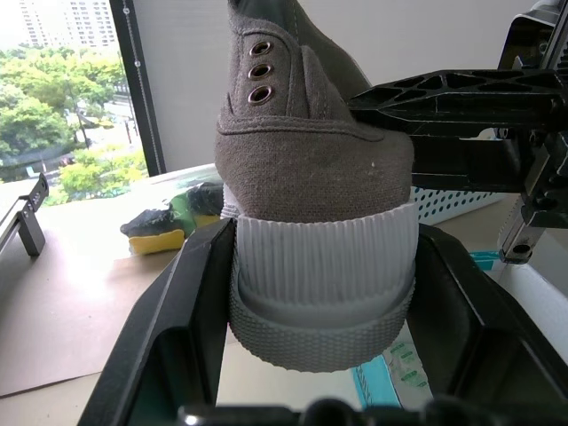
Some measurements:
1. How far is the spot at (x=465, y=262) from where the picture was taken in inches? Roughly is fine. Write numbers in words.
Three inches
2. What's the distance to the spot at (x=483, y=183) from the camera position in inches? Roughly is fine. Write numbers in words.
Five inches
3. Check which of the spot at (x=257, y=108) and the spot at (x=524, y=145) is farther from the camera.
The spot at (x=524, y=145)
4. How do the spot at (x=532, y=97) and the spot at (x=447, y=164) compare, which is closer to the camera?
The spot at (x=532, y=97)
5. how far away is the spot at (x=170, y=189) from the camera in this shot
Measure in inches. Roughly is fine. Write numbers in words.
Seventeen inches
